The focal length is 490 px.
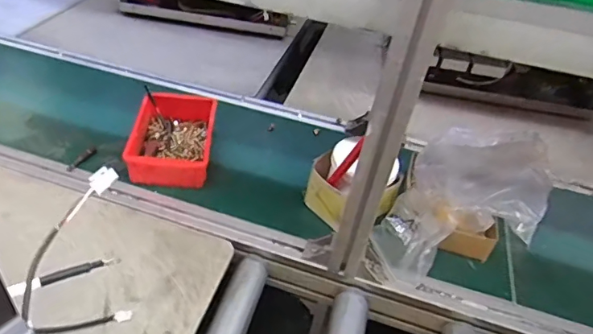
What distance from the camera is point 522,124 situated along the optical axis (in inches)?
41.79

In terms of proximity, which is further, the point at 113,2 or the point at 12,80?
the point at 113,2

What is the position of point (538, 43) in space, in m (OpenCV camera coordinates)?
(0.229, -0.118, 0.484)

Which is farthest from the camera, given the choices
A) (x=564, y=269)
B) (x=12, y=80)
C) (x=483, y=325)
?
(x=12, y=80)

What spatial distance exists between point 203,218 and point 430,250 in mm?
330

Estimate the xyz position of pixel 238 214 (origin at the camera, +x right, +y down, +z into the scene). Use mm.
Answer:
(-91, 74, 755)

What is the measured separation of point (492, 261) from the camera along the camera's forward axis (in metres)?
0.738

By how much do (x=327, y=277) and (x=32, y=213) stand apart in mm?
436

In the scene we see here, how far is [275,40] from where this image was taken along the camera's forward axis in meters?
1.256

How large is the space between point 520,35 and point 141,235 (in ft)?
1.758

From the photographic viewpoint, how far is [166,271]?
65.5 cm

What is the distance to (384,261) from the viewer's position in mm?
716

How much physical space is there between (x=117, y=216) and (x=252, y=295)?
9.22 inches

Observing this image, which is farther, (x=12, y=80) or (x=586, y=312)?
(x=12, y=80)

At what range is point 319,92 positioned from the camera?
3.624ft

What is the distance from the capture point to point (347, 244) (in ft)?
2.156

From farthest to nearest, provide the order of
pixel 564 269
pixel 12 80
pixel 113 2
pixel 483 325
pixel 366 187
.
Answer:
pixel 113 2
pixel 12 80
pixel 564 269
pixel 483 325
pixel 366 187

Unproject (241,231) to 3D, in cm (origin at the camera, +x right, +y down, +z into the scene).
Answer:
(-8.3, 9.7, 73.1)

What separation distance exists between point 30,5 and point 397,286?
1.121 metres

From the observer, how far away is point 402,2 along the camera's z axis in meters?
0.459

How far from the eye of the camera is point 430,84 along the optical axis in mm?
1092

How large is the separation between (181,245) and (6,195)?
279 mm
